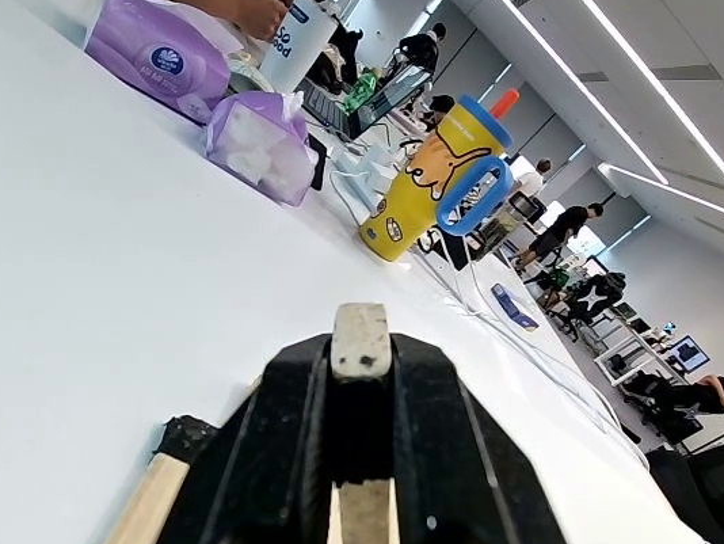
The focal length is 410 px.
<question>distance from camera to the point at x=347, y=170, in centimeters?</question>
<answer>75 cm</answer>
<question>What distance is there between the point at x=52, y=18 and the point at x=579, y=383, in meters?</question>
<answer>0.95 m</answer>
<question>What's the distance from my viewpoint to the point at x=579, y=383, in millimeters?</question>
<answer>817 mm</answer>
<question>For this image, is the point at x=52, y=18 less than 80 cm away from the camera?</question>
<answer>yes</answer>
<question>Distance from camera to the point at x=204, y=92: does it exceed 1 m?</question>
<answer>no</answer>
